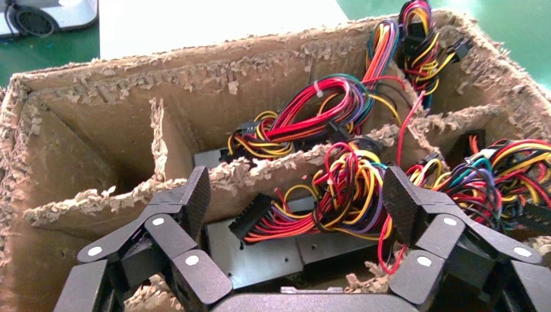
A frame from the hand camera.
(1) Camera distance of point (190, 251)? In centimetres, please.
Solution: about 8.5 centimeters
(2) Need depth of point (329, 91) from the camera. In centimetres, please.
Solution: about 24.0 centimeters
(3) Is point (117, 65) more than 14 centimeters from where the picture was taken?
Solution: yep
